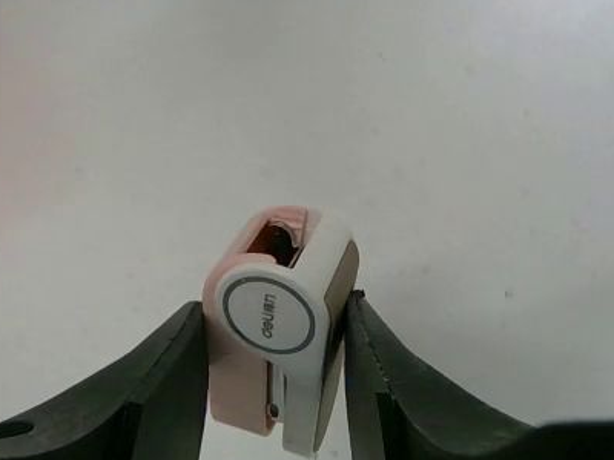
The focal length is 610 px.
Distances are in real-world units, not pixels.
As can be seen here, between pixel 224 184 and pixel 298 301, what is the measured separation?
18.8 cm

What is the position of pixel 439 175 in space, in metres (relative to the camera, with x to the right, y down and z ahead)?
(0.056, -0.023, 0.258)

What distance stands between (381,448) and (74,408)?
1.63 inches

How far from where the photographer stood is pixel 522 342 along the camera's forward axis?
0.826 feet

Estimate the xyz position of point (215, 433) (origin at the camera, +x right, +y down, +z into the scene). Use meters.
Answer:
(-0.049, 0.110, 0.325)

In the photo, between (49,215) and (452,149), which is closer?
(452,149)

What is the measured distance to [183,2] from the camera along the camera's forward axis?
301 mm

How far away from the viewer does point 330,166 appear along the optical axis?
10.95 inches

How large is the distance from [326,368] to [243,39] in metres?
0.20

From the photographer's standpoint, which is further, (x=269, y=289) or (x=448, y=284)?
(x=448, y=284)

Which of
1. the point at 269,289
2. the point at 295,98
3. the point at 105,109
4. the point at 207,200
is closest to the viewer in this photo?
the point at 269,289

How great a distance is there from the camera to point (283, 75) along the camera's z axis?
0.927 feet

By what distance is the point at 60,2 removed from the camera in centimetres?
33.4

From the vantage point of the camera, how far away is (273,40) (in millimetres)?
282

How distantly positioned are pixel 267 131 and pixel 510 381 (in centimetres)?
15.6

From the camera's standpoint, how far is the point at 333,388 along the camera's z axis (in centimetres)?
15.1

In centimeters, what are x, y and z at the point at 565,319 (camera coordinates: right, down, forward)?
(10.4, 3.6, 24.3)

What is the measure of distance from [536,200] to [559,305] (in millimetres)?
44

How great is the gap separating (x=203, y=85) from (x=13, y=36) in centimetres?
13.8

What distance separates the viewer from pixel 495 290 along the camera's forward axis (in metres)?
0.25

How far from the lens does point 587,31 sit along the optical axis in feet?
0.75

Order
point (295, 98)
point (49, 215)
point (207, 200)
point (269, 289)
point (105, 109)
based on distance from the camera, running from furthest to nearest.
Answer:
point (49, 215) > point (105, 109) > point (207, 200) > point (295, 98) > point (269, 289)

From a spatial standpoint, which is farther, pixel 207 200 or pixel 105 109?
pixel 105 109
